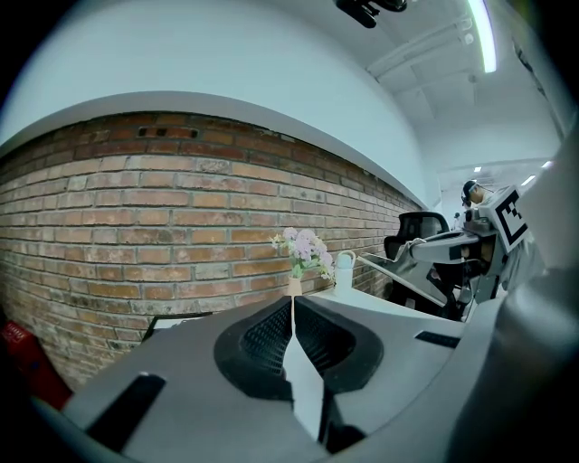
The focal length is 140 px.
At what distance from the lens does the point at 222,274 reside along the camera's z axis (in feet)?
1.345

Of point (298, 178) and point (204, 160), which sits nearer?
point (204, 160)

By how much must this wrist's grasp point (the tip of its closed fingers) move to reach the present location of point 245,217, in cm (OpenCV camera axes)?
(-16.0, -9.4, 34.2)

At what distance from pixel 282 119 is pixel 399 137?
1142 mm

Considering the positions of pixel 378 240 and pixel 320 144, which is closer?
pixel 320 144

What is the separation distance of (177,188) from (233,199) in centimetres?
18.4

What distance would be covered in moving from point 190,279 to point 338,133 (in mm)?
776

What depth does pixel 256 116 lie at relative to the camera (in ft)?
1.227

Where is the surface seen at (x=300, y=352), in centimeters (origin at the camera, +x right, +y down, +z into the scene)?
(2.6, 29.9, 26.5)

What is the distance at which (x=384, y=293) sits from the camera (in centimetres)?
102.2

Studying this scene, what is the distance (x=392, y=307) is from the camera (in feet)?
1.379

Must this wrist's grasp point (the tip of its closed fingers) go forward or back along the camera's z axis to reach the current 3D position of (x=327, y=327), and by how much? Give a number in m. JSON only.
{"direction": "back", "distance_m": 0.047}

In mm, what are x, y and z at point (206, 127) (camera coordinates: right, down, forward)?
(-296, -360, 372)

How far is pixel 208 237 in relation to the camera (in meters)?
0.392

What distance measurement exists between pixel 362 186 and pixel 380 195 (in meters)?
0.275

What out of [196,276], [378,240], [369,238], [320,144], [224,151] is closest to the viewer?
[196,276]

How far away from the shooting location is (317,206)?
0.610 meters

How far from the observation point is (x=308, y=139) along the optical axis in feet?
1.692

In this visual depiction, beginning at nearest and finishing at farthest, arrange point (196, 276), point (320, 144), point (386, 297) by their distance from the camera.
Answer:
point (196, 276) → point (320, 144) → point (386, 297)

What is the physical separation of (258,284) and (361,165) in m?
0.812

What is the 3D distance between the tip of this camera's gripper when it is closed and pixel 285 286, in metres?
0.451

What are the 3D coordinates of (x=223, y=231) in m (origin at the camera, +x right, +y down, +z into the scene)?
(-0.215, 0.008, 0.416)

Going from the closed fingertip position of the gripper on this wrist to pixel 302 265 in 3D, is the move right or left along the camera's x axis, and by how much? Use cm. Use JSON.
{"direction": "right", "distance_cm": 3.1}

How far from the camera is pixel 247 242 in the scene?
17.92 inches

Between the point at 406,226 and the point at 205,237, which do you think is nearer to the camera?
the point at 205,237

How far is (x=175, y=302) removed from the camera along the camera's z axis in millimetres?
329

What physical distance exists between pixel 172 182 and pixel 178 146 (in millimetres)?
125
